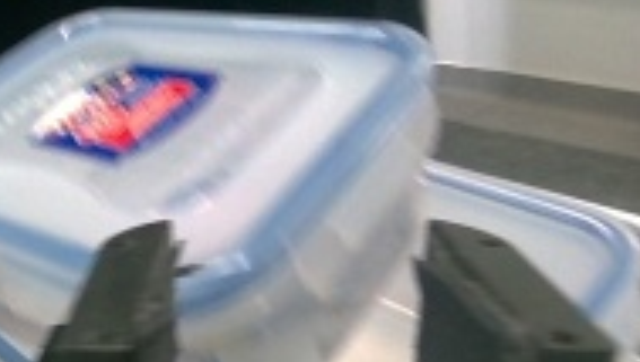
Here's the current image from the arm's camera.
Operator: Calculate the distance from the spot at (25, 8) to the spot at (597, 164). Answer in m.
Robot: about 1.19 metres
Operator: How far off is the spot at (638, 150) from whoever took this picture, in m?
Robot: about 1.63 metres
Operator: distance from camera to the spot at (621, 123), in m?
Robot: about 1.69 metres
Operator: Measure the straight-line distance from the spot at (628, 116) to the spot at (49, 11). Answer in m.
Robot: about 1.23 metres
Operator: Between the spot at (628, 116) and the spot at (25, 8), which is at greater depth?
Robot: the spot at (628, 116)
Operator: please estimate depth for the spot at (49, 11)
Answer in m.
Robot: about 1.25 metres
